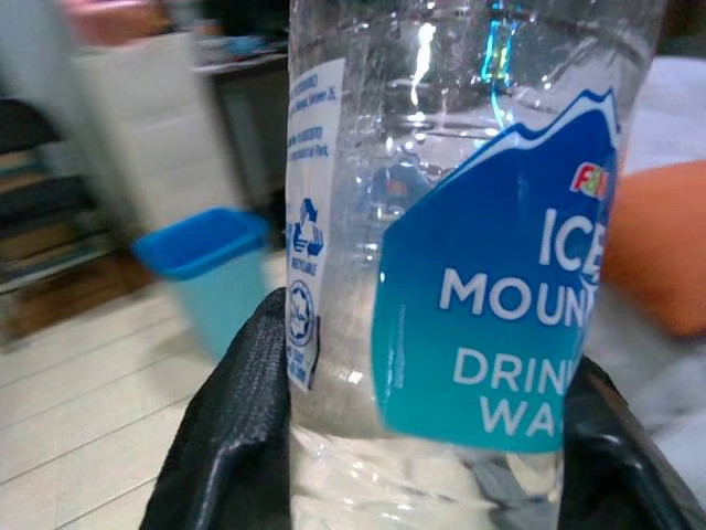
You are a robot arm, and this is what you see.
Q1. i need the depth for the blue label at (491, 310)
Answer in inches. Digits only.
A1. 2.3

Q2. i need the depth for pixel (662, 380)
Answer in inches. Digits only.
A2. 16.9

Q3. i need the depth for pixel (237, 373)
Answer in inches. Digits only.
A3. 2.5

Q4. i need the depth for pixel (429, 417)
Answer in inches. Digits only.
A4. 2.4

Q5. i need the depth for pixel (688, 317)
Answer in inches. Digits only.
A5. 15.3

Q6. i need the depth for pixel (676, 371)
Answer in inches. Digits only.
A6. 16.6

